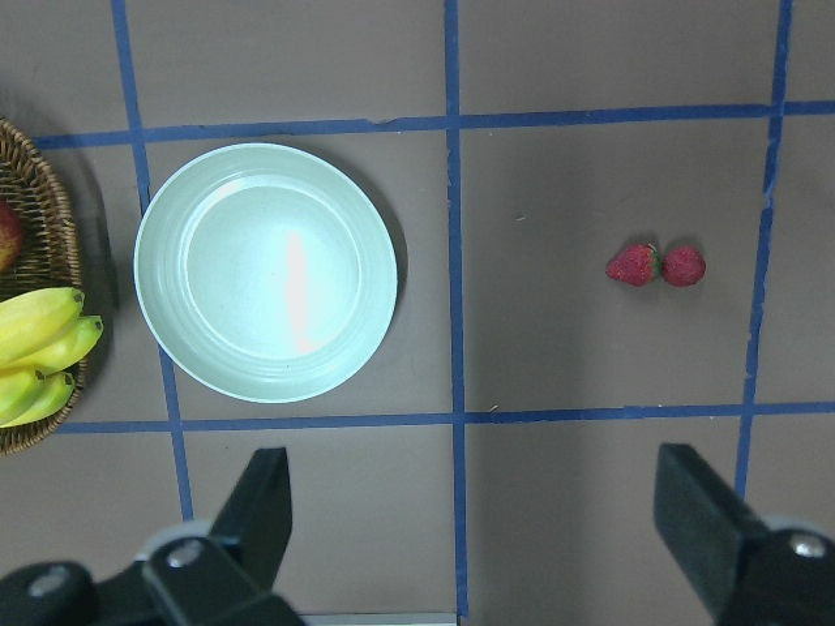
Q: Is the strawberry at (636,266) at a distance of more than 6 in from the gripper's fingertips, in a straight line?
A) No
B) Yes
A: B)
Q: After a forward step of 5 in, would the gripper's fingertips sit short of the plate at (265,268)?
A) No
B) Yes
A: B)
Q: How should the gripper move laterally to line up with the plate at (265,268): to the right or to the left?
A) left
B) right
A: A)
